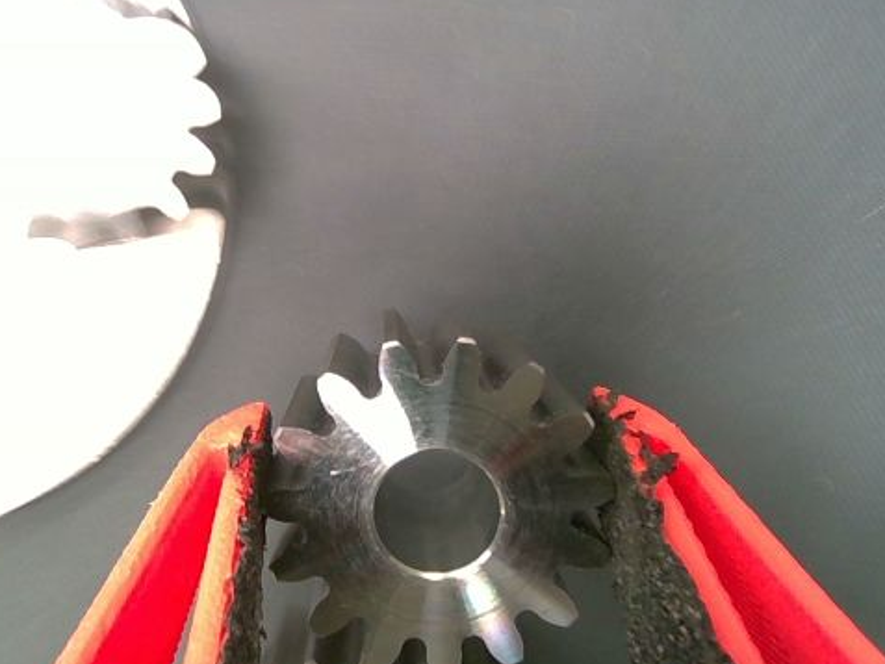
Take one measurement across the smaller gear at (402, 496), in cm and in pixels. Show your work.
True span ≈ 3.8 cm
Endpoints: (275, 446), (573, 565)
Apparent span = sqrt((573 - 275)^2 + (565 - 446)^2) = 321 px
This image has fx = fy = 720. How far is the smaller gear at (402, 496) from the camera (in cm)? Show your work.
Depth = focal length * true span / apparent span = 720 * 3.8 / 321 = 8.5 cm
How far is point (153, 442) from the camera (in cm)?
14.4
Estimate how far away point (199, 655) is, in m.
0.061
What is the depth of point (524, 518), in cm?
8.3
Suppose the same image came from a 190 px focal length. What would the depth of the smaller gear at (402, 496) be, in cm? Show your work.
Depth = focal length * true span / apparent span = 190 * 3.8 / 321 = 2.2 cm
